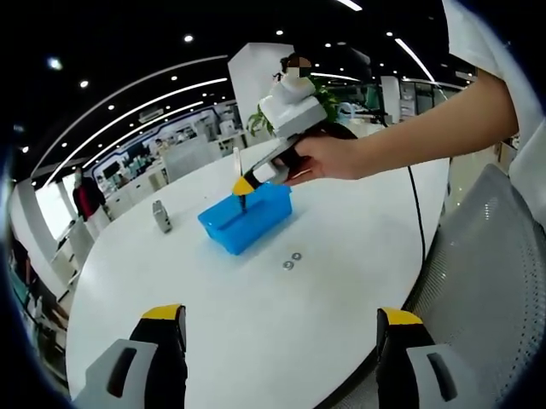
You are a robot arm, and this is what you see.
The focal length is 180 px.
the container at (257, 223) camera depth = 31.4 centimetres
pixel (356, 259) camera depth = 24.4 centimetres
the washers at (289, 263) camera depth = 26.7 centimetres
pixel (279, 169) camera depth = 23.1 centimetres
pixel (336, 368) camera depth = 13.1 centimetres
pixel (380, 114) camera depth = 147.4 centimetres
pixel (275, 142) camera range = 108.0 centimetres
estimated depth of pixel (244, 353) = 16.3 centimetres
